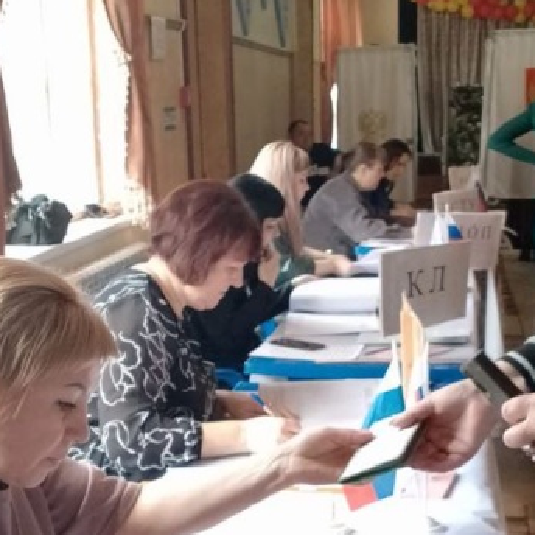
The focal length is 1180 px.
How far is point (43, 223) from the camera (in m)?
4.156
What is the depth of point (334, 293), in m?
4.203
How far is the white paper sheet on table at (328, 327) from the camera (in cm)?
365.8
